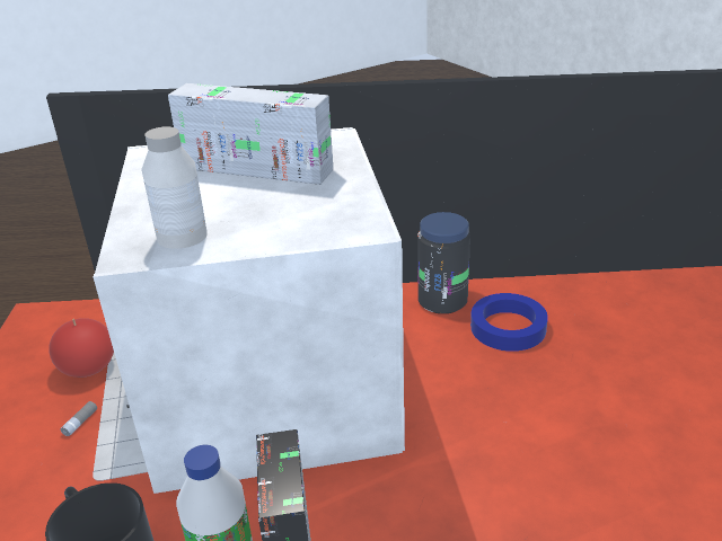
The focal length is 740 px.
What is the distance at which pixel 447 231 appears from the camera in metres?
1.044

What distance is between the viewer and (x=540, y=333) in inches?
40.66

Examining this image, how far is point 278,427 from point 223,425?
59 millimetres

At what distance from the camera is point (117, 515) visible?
0.782 m

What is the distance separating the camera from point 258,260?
2.330 feet

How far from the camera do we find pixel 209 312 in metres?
0.732

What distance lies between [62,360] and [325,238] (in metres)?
0.454

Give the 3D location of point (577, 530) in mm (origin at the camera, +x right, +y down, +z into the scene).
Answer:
(229, 276, 773)

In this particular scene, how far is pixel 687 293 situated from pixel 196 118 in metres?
0.777

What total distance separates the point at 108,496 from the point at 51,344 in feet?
0.996

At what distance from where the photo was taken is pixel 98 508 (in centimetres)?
77.2

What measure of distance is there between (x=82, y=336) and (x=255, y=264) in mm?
391

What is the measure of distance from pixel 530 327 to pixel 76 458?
0.609m

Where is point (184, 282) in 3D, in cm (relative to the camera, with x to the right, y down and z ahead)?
(-16.6, 1.1, 71.0)

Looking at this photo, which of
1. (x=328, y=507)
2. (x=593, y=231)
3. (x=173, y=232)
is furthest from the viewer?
(x=593, y=231)

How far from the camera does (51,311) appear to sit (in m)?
1.164

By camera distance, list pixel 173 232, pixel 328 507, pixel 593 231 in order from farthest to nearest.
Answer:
pixel 593 231, pixel 328 507, pixel 173 232

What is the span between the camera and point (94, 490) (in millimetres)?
758

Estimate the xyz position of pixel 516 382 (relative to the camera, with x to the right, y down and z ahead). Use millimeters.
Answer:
(206, 149, 974)

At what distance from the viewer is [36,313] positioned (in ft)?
3.806

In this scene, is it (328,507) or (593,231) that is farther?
(593,231)

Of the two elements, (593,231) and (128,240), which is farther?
(593,231)
